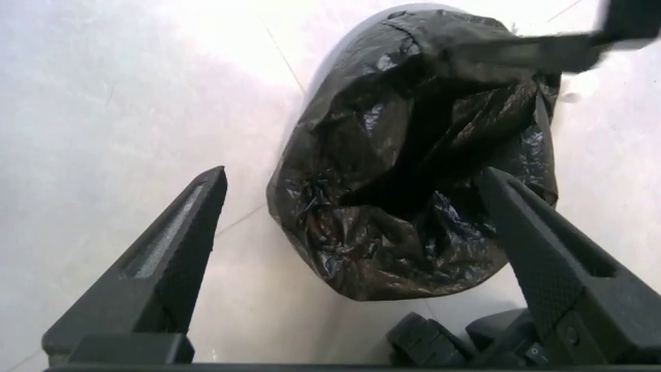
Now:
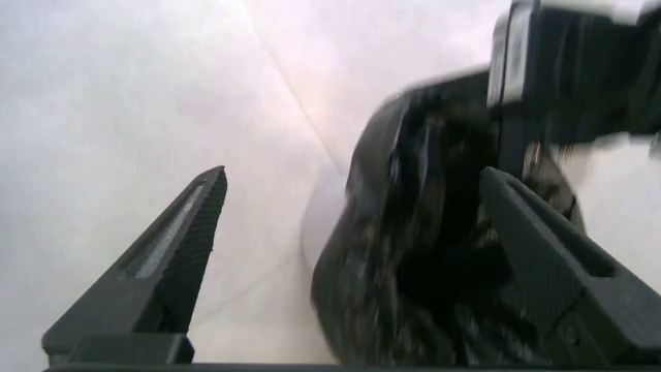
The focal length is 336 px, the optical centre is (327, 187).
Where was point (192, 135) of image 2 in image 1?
[166, 74]
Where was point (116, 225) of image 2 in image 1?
[88, 165]
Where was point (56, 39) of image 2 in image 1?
out of view
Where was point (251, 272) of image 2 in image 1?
[231, 213]
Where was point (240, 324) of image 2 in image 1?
[221, 265]
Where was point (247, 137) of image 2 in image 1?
[223, 78]
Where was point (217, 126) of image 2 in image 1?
[191, 65]
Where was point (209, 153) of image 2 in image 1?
[184, 92]
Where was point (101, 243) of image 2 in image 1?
[73, 183]
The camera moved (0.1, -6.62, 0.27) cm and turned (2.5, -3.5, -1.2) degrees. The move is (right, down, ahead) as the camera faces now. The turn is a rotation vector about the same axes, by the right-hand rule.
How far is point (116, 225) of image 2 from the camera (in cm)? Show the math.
In image 1: (88, 165)
Lens distortion: small
With the camera's turn undone = (88, 165) rotated by (-2.5, 3.5, 1.2) degrees = (118, 176)
Shift in y = 176 - 225 = -49 px
Pixels from centre = 176 - 187 = -11 px
Depth = (focal length * move down - pixels from centre * move ahead) / shift = (336 * (-6.62) - (-11) * 0.27) / (-49) = (-2224.32 - (-2.97)) / (-49) = -2221.35 / (-49) = 45.3 cm
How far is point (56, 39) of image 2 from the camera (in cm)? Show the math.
In image 1: out of view, so can't triangulate
Depth by eye: about 44.6 cm
